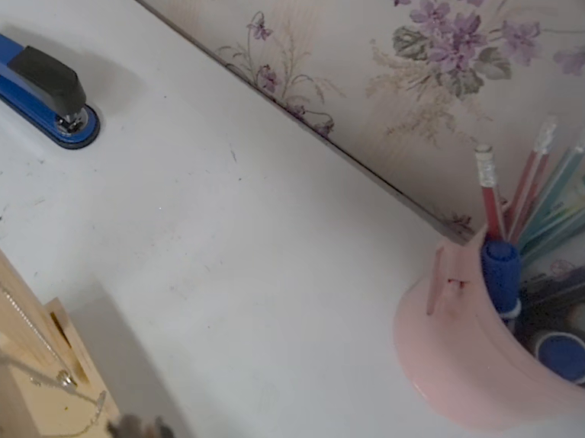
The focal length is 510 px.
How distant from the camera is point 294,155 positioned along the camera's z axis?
432 millimetres

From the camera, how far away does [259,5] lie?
412 mm

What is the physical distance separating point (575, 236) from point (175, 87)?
11.29 inches

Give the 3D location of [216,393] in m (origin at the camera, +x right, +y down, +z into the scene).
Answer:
(-0.052, 0.105, 0.345)

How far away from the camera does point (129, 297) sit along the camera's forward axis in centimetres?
35.5

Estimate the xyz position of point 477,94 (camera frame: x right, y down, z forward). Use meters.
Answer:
(0.110, -0.075, 0.368)

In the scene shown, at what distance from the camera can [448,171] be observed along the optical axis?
0.42m

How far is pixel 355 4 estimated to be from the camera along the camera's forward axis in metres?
0.37

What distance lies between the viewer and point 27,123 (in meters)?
0.39

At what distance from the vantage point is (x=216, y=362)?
1.161 ft

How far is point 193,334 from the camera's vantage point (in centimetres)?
35.7

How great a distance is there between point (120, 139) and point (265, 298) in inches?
6.52

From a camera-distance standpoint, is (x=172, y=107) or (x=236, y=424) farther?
(x=172, y=107)

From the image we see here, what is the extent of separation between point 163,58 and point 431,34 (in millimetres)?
218

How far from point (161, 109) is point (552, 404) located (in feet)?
1.00

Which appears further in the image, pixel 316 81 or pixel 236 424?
pixel 316 81

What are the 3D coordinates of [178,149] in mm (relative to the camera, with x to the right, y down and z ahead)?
(-93, -53, 412)

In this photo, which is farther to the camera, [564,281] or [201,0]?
[201,0]

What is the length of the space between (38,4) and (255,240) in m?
0.30

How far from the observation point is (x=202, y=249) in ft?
1.25

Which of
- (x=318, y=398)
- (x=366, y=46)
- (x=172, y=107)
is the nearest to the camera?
(x=318, y=398)

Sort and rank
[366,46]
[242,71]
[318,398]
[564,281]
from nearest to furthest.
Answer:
[564,281]
[318,398]
[366,46]
[242,71]

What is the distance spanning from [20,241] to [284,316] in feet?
0.65
